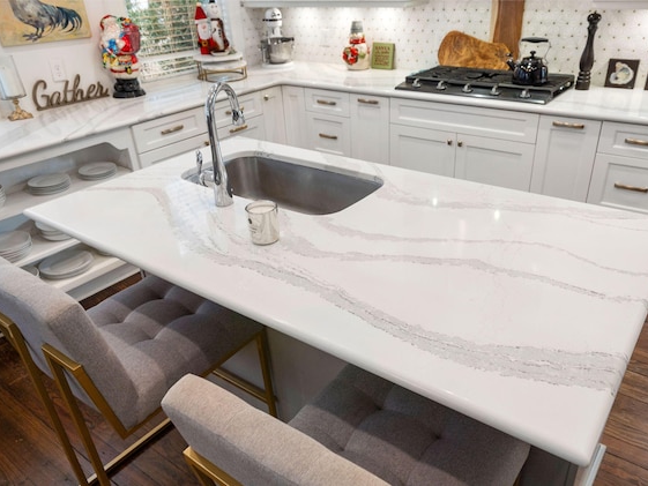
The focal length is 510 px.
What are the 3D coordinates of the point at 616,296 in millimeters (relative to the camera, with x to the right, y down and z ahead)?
(619, 113, 1077)

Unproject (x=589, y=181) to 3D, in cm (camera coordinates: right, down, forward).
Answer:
(142, -33, 272)

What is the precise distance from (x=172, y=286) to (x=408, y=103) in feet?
6.74

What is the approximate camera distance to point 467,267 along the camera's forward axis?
121 centimetres

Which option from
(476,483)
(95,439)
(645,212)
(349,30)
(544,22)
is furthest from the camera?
(349,30)

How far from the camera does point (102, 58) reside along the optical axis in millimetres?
3183

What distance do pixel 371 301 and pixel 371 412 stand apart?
11.0 inches

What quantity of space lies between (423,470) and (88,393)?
30.8 inches

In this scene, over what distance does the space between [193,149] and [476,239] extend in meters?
2.30

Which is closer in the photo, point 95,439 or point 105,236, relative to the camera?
point 105,236

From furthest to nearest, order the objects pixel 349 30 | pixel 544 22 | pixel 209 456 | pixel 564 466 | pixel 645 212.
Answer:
pixel 349 30 > pixel 544 22 > pixel 645 212 > pixel 564 466 > pixel 209 456

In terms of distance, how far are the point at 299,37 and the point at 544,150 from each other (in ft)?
7.89

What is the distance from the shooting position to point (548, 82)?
9.64 feet

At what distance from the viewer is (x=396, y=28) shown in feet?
12.2

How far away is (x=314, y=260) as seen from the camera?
1271 millimetres

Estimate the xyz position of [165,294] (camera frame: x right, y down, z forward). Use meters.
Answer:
(-0.51, 0.17, 1.65)

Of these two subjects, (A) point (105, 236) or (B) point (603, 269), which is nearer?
(B) point (603, 269)

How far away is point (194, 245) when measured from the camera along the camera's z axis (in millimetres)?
1381

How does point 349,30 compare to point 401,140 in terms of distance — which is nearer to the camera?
point 401,140

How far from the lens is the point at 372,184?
178 cm

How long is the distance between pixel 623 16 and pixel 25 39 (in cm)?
334

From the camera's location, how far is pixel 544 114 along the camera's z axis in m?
2.70

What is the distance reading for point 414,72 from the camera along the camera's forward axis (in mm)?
3733
